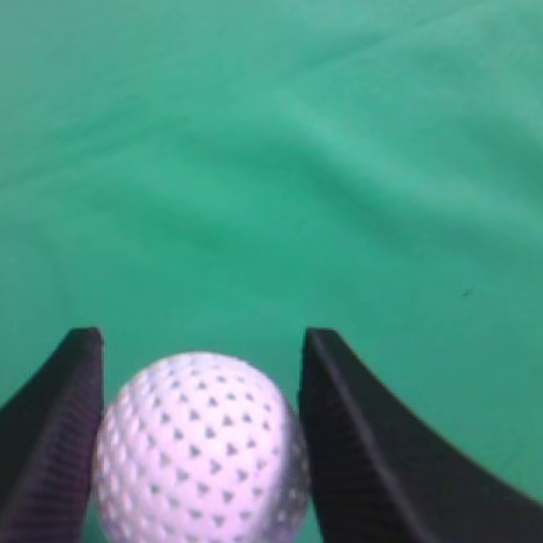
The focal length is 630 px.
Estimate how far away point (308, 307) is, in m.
0.23
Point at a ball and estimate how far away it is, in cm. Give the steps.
Position in the image: (199, 460)
Edge pixels: (95, 448), (306, 448)
Span in the image = 306 - 95 = 211 px
Real span ≈ 3.6 cm
Distance from the camera = focal length * real span / span in the image = 630 * 3.6 / 211 = 10.7 cm
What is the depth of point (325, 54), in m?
0.22
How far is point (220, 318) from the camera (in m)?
0.23
